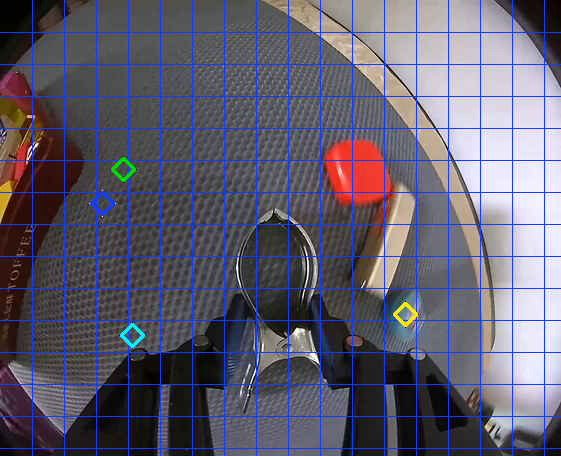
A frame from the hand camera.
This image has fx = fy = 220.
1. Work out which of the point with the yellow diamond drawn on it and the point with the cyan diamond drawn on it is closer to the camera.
the point with the cyan diamond drawn on it
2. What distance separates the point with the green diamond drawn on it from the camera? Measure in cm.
9 cm
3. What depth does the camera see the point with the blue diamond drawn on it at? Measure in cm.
9 cm
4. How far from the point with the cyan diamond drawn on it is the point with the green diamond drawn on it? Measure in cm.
9 cm
